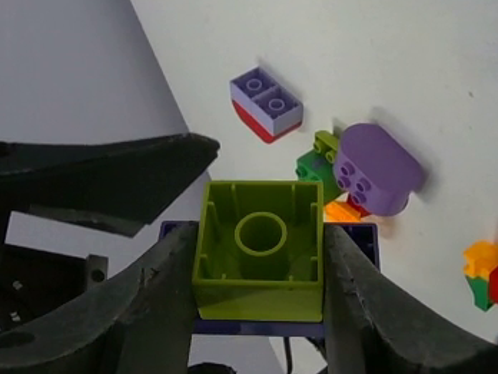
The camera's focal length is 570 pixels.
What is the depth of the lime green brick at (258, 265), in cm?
14.9
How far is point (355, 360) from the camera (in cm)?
7.6
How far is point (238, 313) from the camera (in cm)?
14.4
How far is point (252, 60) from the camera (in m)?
0.513
